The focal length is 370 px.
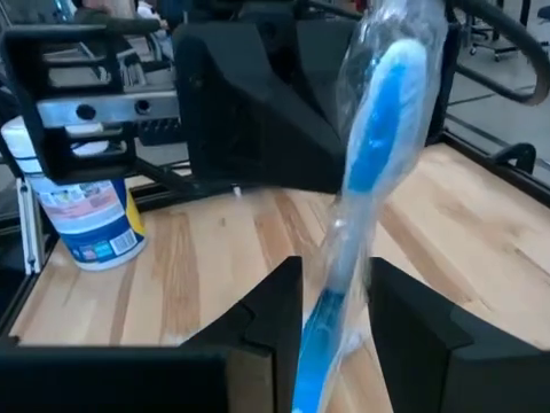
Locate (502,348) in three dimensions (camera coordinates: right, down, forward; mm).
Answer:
(35, 22, 55)

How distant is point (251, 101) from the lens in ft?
0.40

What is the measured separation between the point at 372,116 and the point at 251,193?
1.982ft

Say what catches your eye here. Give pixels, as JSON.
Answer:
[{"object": "clear wrapper", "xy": [374, 137]}]

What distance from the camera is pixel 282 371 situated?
0.07m

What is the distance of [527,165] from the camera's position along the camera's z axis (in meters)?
0.59

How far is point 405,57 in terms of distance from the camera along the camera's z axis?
0.07 m

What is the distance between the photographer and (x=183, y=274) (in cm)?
51.2

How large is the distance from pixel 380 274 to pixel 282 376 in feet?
0.12

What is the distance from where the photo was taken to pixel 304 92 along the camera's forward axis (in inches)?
5.21

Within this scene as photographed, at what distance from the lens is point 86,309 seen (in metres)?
0.49

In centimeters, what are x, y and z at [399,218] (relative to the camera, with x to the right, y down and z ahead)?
(18.5, 1.8, 53.9)

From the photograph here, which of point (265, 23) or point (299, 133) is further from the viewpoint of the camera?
point (265, 23)

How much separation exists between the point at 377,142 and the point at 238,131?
7.1cm

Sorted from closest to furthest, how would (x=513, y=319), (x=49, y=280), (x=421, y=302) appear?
1. (x=421, y=302)
2. (x=513, y=319)
3. (x=49, y=280)

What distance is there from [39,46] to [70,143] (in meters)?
0.04

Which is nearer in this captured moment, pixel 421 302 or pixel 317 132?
pixel 421 302

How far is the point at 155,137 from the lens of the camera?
16.3 cm
